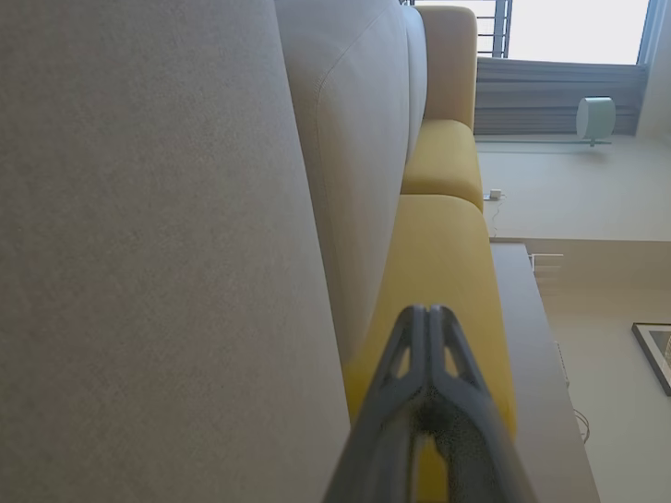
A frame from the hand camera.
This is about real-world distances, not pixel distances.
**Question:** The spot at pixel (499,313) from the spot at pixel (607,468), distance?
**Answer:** 65.1 cm

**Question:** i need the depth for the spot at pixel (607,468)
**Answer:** 123.2 cm

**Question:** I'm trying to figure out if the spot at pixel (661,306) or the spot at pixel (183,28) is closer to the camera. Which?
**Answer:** the spot at pixel (183,28)

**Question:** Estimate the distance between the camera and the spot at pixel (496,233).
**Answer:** 213.4 cm

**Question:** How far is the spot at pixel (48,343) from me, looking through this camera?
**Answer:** 16.7 cm

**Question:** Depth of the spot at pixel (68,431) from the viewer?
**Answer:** 17.3 cm

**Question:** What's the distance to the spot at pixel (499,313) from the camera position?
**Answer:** 116.4 cm

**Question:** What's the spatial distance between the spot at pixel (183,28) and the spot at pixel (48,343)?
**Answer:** 16.2 cm

